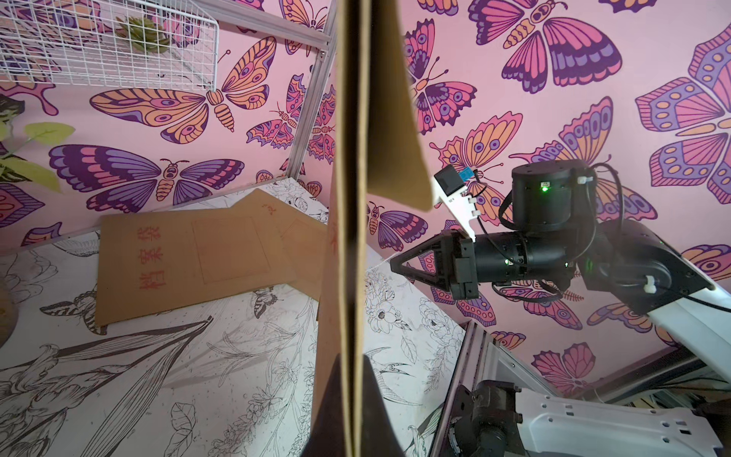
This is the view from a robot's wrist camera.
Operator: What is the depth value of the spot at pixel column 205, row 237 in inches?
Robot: 22.6 inches
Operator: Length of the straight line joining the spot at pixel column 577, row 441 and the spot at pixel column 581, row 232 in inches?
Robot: 11.5 inches
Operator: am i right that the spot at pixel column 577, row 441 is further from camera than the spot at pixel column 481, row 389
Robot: No
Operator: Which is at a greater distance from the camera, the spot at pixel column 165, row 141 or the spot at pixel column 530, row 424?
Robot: The spot at pixel column 165, row 141
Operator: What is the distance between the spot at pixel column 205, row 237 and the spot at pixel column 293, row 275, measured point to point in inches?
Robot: 8.2 inches
